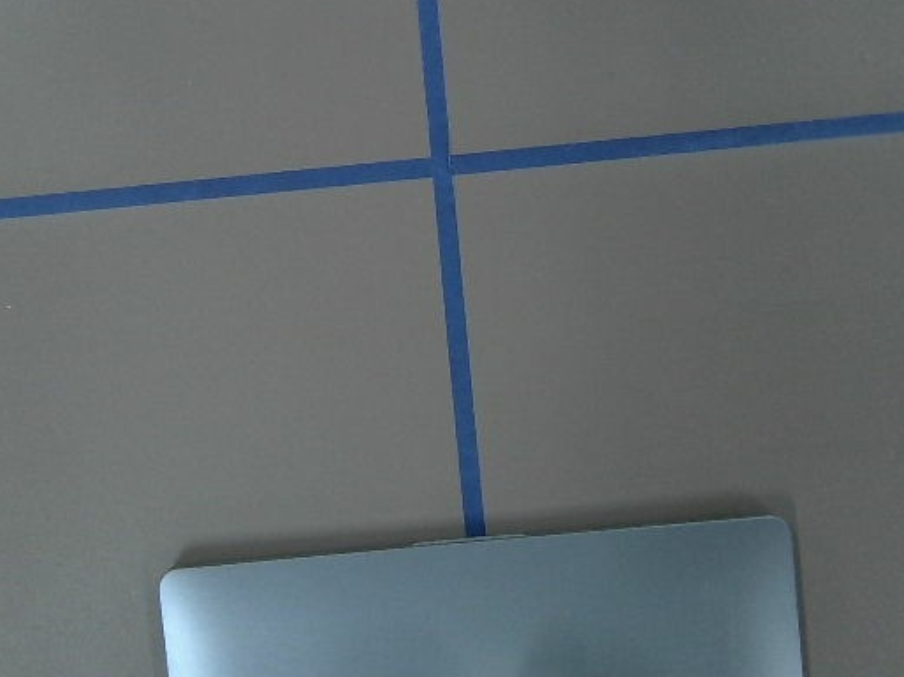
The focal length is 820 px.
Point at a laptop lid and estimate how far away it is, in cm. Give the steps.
Location: (669, 598)
Opposite edges: (160, 596), (795, 596)
Apparent span = 795 - 160 = 635 px
Physical span ~ 30.6 cm
Distance from the camera = focal length * physical span / apparent span = 820 * 30.6 / 635 = 39.5 cm
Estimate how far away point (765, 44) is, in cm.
39.4
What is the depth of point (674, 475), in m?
0.399
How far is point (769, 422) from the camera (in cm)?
39.7
